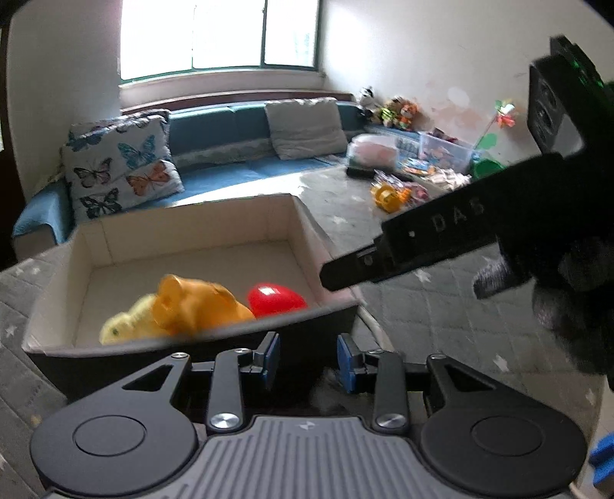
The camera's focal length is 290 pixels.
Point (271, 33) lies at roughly 2.111 meters from the camera.
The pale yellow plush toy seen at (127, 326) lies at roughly 0.181 meters from the camera.
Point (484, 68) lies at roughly 1.344 meters from the camera.
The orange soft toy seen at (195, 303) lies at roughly 0.177 meters from the camera.
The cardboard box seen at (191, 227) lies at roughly 0.322 meters from the camera.
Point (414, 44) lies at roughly 1.669 meters from the camera.
